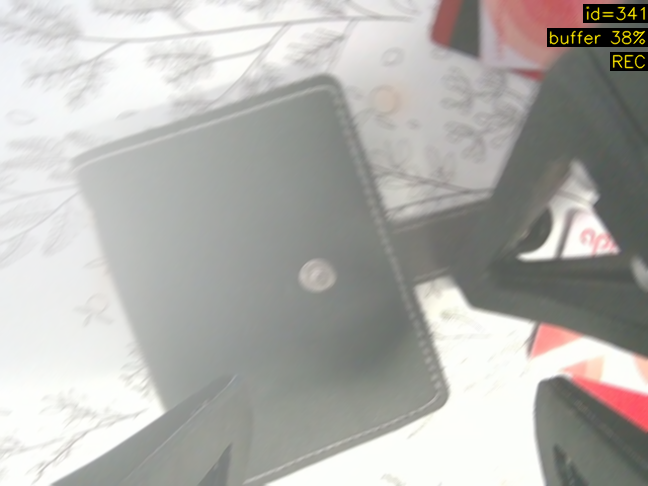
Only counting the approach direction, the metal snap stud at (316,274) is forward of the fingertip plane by 38 millimetres.
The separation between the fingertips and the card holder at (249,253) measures 58 millimetres.
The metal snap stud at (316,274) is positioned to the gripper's left.
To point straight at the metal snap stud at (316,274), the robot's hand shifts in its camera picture up.
